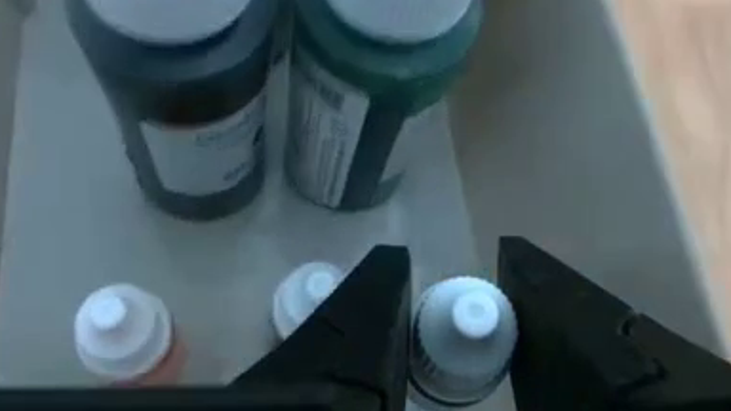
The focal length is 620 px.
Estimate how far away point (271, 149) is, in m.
0.179
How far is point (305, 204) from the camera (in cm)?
17.6
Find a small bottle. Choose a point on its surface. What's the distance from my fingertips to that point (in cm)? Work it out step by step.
Where the fingertips would meet: at (453, 261), depth ≈ 10.9 cm
Small bottle: at (463, 322), depth ≈ 8.0 cm
Forward = object depth - fingertip depth = 8.0 - 10.9 = -2.9 cm
Right of the fingertips ≈ -0.2 cm
Down from the fingertips ≈ 0.3 cm
Straight-line distance = √(forward² + right² + down²) = √((-2.9)² + (-0.2)² + 0.3²) = 2.9 cm
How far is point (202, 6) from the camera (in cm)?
8.8
